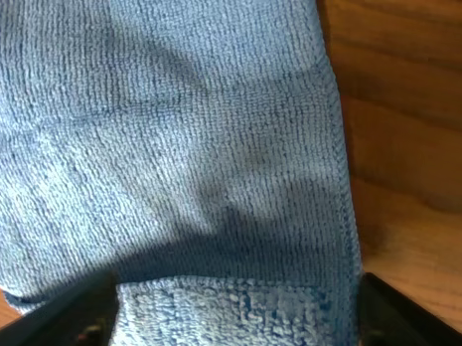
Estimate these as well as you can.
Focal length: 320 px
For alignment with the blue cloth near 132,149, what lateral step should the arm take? It's 3.8 cm left.
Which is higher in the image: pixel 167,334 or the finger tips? The finger tips are higher in the image.
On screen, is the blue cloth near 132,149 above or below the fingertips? In the photo, the blue cloth near 132,149 is above the fingertips.
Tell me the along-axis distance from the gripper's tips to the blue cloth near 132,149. It's 4.1 cm.
